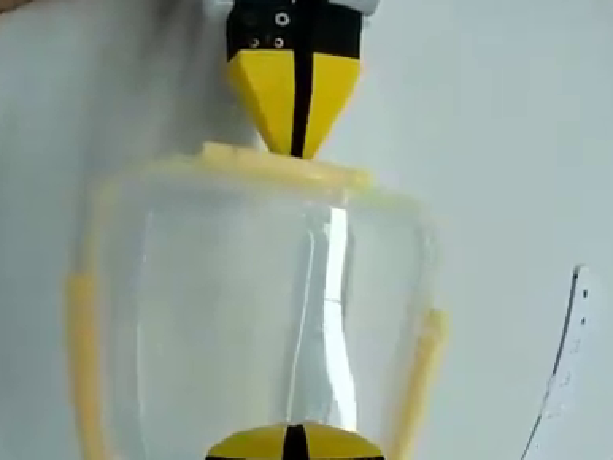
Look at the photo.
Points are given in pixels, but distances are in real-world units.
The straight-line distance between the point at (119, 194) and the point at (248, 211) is 2.9 inches.
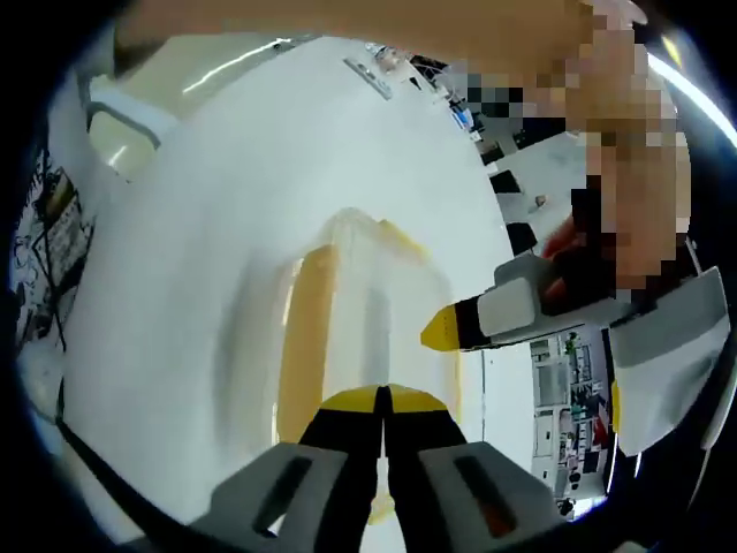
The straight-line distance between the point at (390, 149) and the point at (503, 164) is 129.1 inches.
